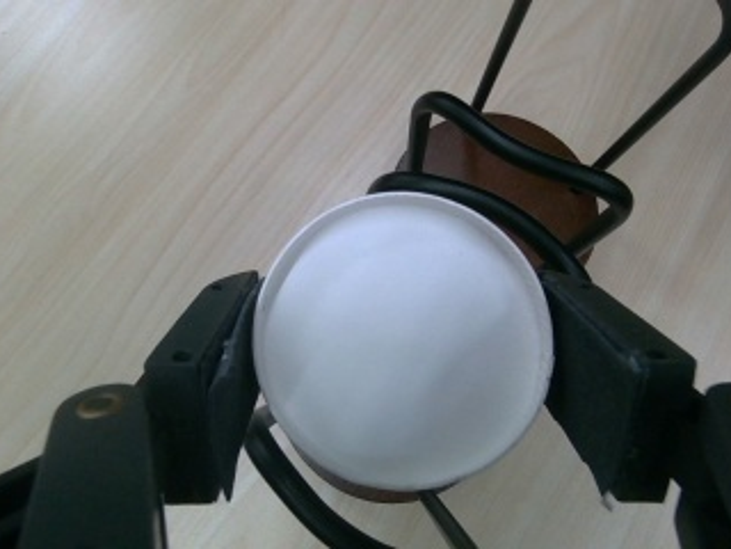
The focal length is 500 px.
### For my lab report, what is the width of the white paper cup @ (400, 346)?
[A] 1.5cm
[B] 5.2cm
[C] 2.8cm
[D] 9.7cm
B

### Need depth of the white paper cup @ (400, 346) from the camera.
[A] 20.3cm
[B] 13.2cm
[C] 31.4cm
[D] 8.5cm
D

